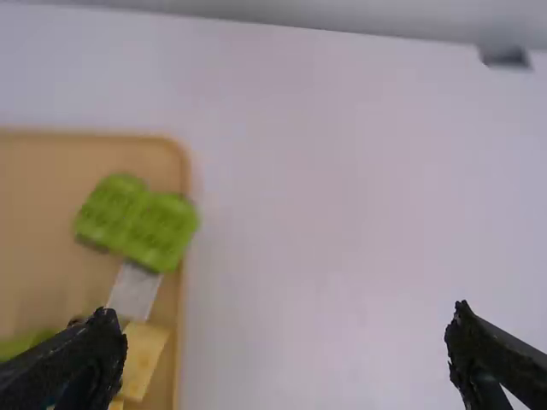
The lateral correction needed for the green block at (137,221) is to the left.
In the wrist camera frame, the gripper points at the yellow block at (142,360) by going down.
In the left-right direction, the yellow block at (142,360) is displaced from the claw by 10.0 cm left.
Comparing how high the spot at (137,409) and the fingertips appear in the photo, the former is lower.
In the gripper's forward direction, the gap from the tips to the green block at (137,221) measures 15.5 cm.
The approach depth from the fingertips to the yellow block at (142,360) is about 9.5 cm.
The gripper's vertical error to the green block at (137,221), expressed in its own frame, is 4.9 cm down.
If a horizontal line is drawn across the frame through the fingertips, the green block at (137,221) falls above it.
